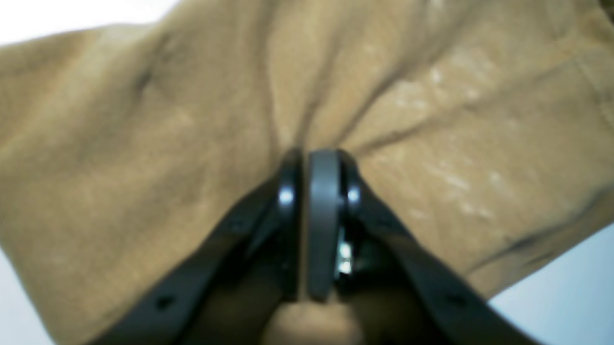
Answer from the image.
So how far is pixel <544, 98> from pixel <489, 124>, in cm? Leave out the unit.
3.3
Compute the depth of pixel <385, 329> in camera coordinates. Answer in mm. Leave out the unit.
79
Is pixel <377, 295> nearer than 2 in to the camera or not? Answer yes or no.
No
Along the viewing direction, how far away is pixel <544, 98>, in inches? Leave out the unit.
6.7
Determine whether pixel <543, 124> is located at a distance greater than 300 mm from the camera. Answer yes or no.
No
